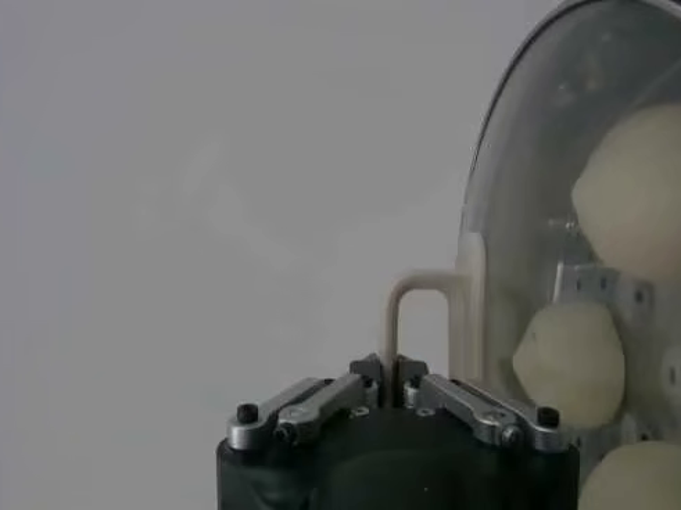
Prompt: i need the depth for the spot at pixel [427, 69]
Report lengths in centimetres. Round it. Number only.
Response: 51

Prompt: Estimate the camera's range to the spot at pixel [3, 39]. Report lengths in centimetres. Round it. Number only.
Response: 52

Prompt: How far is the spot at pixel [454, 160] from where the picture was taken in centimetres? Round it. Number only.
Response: 51

